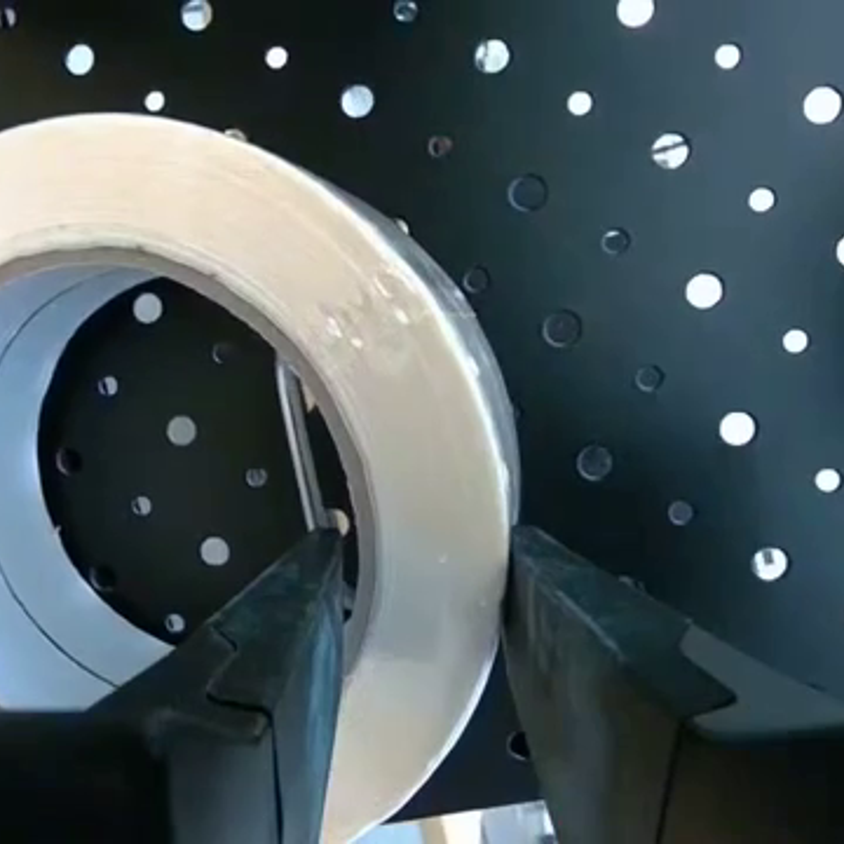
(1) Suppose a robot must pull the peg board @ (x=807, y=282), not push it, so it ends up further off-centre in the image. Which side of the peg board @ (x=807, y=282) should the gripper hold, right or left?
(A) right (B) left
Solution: A
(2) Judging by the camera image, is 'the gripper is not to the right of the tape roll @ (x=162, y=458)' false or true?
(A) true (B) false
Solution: B
